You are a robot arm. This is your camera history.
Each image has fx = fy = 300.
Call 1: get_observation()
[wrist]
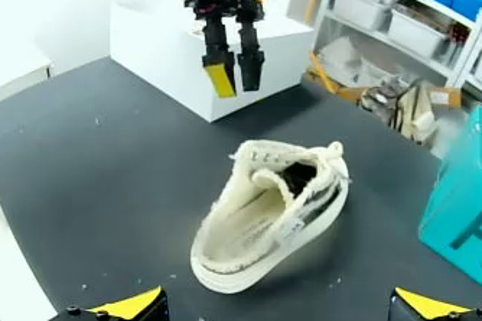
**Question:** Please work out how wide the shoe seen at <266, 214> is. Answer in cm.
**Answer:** 12.4

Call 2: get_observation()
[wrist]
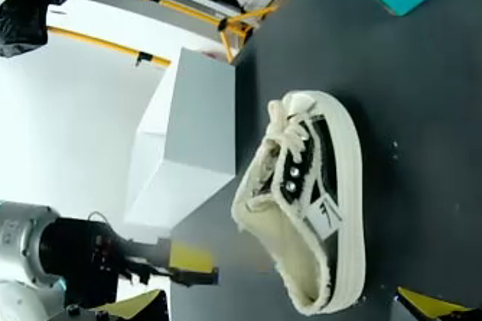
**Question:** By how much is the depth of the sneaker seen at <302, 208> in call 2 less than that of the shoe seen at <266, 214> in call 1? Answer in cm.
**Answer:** 7.1

